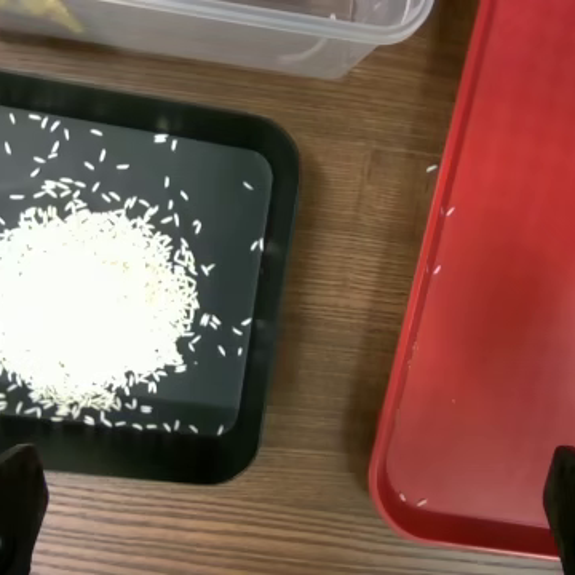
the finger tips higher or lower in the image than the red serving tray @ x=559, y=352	Lower
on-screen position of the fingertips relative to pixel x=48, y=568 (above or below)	Above
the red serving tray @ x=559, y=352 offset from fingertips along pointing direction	20.6 centimetres
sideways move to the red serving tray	Right: 16.5 centimetres
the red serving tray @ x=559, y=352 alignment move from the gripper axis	Right: 16.5 centimetres / down: 10.7 centimetres
